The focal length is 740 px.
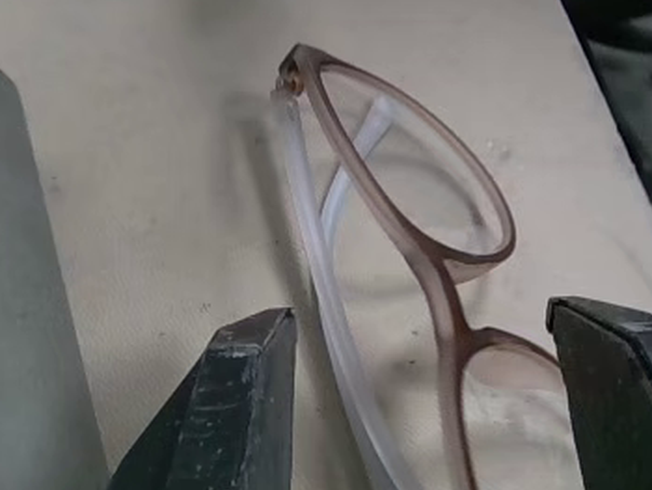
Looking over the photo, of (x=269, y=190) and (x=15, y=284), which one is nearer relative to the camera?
(x=15, y=284)

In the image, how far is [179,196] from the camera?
0.510 ft

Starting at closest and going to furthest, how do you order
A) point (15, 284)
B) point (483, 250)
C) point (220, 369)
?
point (220, 369) → point (15, 284) → point (483, 250)

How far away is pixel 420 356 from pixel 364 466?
0.082 feet

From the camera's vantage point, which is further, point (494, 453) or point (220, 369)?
point (494, 453)

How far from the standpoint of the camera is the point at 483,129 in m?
0.176

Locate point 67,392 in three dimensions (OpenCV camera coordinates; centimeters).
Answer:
(-3.7, 2.1, 10.7)

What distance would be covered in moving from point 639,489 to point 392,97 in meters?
0.121

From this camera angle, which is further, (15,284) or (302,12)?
(302,12)

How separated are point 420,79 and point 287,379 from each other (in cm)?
10.0

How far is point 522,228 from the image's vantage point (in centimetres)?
16.1

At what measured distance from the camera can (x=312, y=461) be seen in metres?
0.129

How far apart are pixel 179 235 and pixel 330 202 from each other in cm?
3.3

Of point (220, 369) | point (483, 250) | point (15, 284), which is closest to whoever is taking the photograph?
point (220, 369)

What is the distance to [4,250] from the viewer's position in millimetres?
117

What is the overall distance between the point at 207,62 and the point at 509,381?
0.100m

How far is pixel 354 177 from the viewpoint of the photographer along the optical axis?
0.159 m

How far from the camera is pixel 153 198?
0.508 ft

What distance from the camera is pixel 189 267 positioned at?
147 millimetres

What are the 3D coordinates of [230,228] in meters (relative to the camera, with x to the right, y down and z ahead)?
(-0.020, -0.003, 0.153)

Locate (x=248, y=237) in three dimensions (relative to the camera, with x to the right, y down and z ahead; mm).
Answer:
(-16, -1, 152)

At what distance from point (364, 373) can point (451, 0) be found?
11.4 cm

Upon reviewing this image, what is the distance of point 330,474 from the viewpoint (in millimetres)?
128
